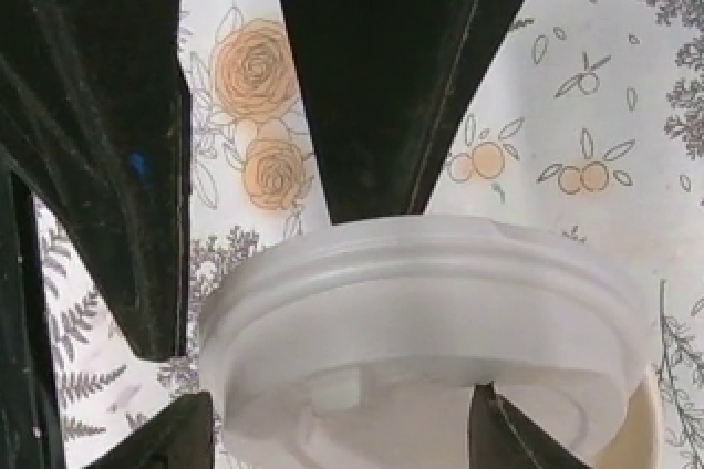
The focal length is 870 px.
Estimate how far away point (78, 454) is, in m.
0.36
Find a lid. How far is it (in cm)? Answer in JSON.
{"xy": [350, 341], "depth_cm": 13.8}
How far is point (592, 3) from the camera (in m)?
0.29
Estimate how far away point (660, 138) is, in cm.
28.2
